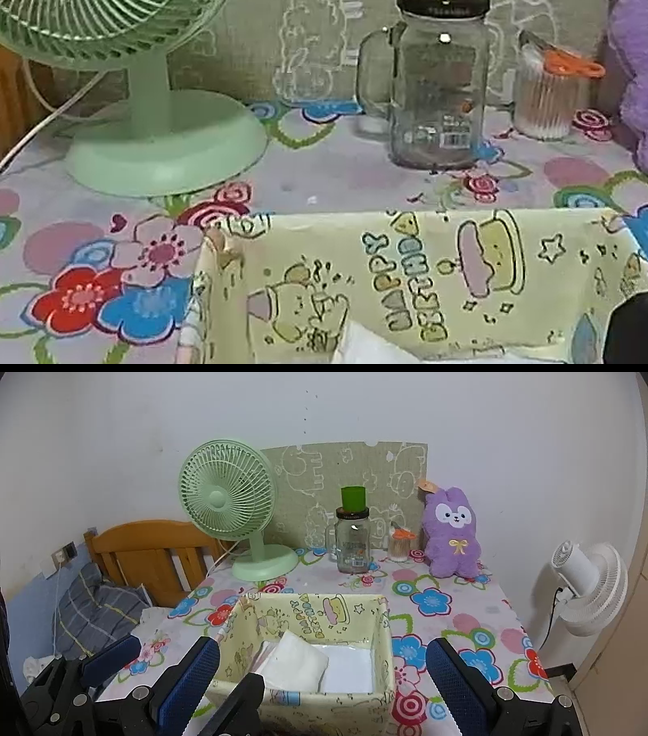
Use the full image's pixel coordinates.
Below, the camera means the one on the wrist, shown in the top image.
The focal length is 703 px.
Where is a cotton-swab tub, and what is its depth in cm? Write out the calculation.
Pixel: (547, 98)
Edges: (516, 82), (587, 107)
Size in the image = sqrt((587 - 516)**2 + (107 - 82)**2) = 75 px
True size ~ 6.8 cm
Distance from the camera = focal length * true size / size in the image = 703 * 6.8 / 75 = 63.7 cm
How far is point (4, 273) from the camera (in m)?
0.420
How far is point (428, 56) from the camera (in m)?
0.515
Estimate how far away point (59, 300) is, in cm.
40.1
